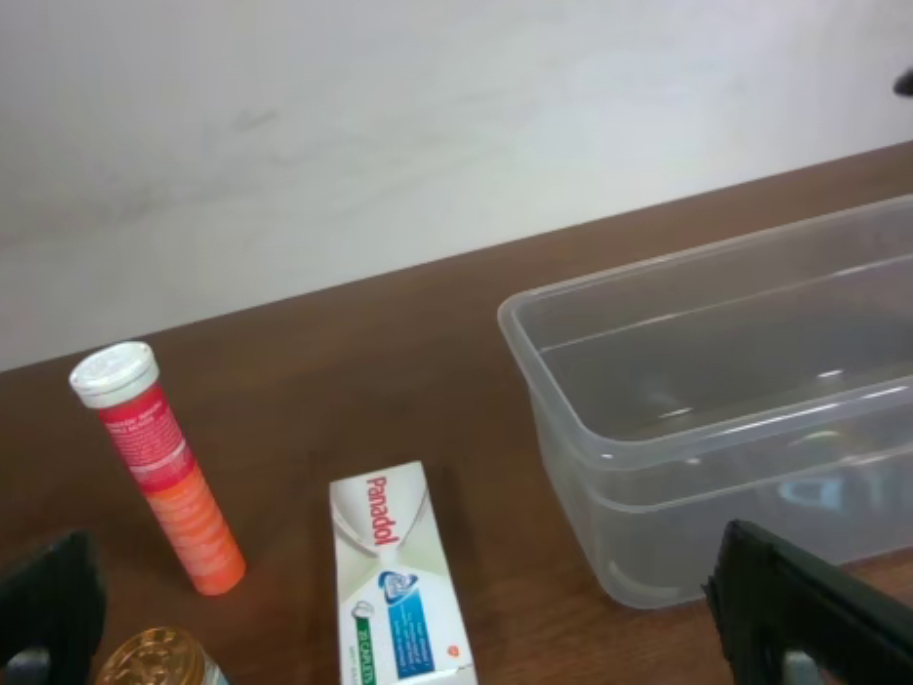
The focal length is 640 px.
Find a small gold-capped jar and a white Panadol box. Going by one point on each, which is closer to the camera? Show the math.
Small gold-capped jar: pixel (158, 658), depth ≈ 23.2 cm
White Panadol box: pixel (400, 623), depth ≈ 25.5 cm
Comparison: 23.2 < 25.5
Answer: small gold-capped jar
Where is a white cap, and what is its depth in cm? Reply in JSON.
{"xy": [114, 373], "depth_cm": 25.3}
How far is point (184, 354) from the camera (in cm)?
56.8
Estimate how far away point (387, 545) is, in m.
0.29
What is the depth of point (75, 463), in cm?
45.0
